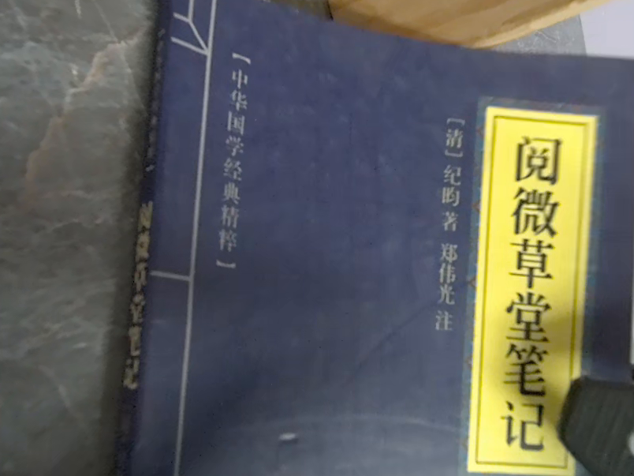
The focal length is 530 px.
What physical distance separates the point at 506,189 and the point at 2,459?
127 mm

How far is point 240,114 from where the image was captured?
0.420 ft

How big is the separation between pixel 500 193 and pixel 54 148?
0.359 feet

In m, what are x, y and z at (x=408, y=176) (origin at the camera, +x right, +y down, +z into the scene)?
(0.025, -0.016, 0.146)

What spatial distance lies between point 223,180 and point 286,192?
1.7 centimetres

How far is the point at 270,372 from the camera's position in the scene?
125 mm

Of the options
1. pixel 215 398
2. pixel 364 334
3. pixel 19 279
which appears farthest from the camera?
pixel 364 334

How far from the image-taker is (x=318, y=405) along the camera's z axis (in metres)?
0.13

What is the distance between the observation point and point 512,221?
144 millimetres

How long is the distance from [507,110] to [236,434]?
10.6 centimetres

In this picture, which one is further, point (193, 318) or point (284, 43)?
point (284, 43)

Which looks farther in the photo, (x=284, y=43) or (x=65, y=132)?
(x=284, y=43)

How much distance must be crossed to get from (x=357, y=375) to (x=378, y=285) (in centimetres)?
2.2

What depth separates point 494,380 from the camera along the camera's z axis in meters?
0.14

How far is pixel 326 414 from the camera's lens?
0.429ft

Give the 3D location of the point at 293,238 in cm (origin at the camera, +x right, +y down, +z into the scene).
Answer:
(-0.6, 0.0, 13.1)

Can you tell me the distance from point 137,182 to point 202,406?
0.05m

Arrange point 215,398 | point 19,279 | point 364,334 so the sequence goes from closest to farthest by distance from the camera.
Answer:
point 19,279, point 215,398, point 364,334

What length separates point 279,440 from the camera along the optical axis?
0.408 ft

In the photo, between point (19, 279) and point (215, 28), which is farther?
point (215, 28)

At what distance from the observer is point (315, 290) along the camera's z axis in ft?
0.44

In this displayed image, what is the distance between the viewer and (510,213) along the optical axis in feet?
0.47

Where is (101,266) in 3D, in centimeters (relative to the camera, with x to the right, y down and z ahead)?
(-4.4, 0.5, 10.7)
